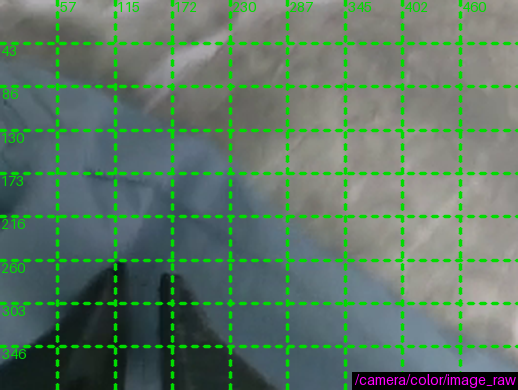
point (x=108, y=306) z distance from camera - 15.2 cm
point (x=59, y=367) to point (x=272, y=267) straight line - 7.8 cm
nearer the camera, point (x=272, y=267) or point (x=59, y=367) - Point (x=59, y=367)
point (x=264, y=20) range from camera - 16.3 cm
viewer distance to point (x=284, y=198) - 17.3 cm
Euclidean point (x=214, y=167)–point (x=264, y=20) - 3.3 cm
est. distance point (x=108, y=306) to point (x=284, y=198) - 4.7 cm
